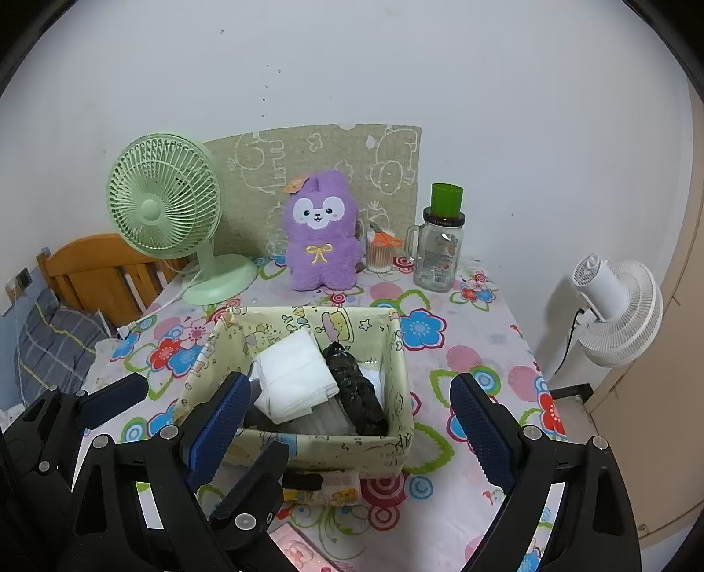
Would a coin placed midway between the purple plush bunny and the green cap at <445, 199> be on the left of the green cap at <445, 199> in the photo?
=> yes
If you need the longer item, which of the green cap at <445, 199> or the purple plush bunny should you not choose?
=> the green cap
Which of the green cap at <445, 199> or the purple plush bunny could be photographed in full against the smaller backdrop?
=> the green cap
Would pushing the green cap at <445, 199> toward the purple plush bunny send it rightward in this image?
=> no
